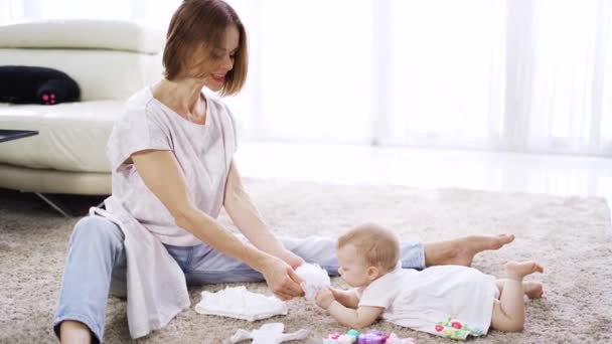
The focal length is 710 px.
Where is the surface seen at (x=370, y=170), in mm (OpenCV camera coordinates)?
(328, -8, 3582)

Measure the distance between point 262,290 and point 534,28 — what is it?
2.72 metres

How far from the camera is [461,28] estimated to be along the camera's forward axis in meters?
4.07

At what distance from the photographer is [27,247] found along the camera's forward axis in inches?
87.5

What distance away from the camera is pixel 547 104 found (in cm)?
397

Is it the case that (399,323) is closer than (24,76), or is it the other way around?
(399,323)

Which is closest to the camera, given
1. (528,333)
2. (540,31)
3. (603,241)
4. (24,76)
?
(528,333)

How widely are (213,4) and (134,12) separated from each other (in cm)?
332

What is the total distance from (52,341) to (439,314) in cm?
85

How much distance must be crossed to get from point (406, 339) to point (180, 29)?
0.83m

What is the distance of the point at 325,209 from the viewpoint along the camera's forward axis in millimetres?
2734

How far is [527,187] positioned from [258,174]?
1.26 metres

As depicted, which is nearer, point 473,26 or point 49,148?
point 49,148

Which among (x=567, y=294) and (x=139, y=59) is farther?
(x=139, y=59)

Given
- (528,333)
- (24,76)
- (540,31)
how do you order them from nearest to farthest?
(528,333) < (24,76) < (540,31)

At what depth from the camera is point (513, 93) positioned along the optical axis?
4035mm

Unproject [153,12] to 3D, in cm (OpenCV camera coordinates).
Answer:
(-100, -104, 464)

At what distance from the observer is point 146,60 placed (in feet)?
10.3

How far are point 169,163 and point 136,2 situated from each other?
3.36m

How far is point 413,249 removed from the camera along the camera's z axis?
192 centimetres

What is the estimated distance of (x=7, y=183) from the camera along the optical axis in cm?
267

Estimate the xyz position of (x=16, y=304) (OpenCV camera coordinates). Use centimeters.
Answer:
(-72, 33, 176)

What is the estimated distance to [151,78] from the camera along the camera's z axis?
316 cm
